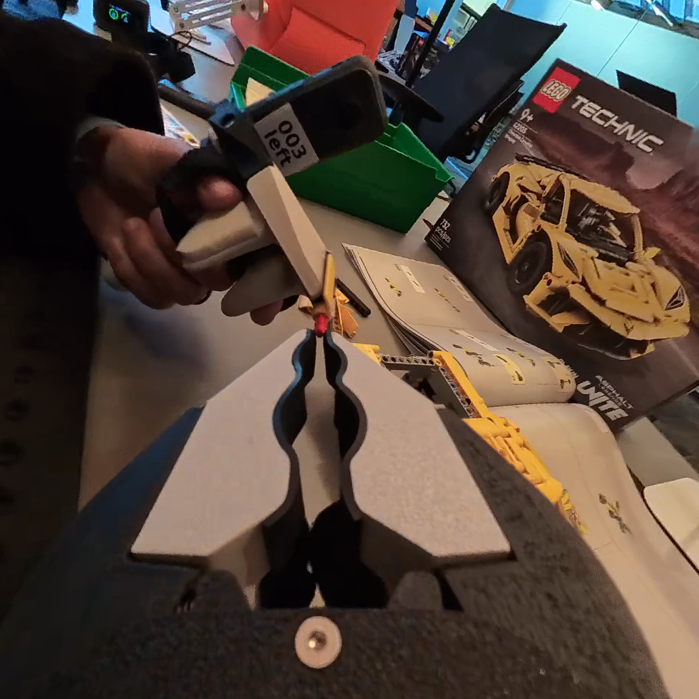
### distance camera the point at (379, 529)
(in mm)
About 66 millimetres from the camera.

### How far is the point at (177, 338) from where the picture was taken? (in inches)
Its depth is about 10.4 inches.

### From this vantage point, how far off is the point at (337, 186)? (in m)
The depth is 0.546 metres.

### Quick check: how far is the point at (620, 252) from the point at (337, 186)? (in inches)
They're about 13.7 inches apart.

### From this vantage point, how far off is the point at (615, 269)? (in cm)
About 46.2 centimetres from the camera.

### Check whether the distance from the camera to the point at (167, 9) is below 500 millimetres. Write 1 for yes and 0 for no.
0

